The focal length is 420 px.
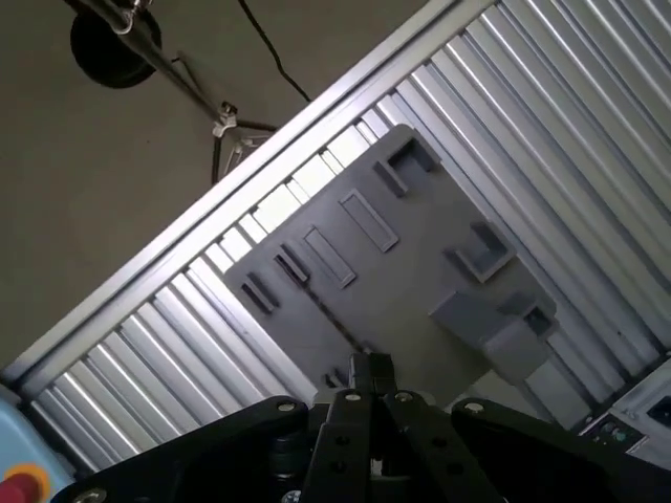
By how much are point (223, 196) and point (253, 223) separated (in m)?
0.03

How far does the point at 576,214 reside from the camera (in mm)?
365

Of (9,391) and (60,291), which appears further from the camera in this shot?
(60,291)

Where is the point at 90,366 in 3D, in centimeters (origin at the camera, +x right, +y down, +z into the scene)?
(-22.0, 9.8, 36.6)

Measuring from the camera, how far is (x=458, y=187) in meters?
0.35

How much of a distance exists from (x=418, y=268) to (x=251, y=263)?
143mm

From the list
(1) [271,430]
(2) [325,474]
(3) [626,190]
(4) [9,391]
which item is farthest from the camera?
(3) [626,190]

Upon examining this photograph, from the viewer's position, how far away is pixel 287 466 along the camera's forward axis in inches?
4.10

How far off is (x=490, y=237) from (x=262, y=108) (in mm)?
927

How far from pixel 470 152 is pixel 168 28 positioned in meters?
1.07

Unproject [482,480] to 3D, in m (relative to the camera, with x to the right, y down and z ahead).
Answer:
(0.026, 0.040, 0.074)

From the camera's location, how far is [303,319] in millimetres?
357

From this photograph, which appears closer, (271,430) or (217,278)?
(271,430)

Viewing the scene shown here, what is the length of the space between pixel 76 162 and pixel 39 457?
1003mm

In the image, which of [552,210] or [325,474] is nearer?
[325,474]

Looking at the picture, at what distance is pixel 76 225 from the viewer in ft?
3.67

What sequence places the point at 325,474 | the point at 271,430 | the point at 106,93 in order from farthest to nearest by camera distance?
the point at 106,93
the point at 271,430
the point at 325,474

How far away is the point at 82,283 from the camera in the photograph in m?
1.13

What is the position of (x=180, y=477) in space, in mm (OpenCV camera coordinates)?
(-30, 43, 79)

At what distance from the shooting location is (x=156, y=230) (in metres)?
1.12

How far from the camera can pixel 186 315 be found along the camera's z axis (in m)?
0.36

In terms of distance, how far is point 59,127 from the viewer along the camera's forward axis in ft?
3.63

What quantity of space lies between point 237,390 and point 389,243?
18.7 cm
